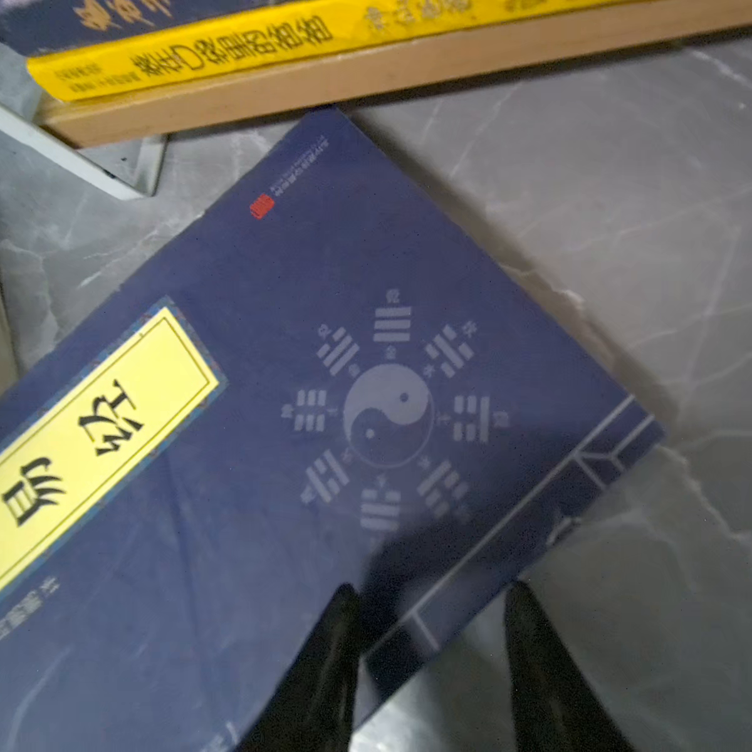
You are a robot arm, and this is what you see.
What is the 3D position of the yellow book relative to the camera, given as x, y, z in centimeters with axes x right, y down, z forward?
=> (-2.9, -7.1, 9.6)
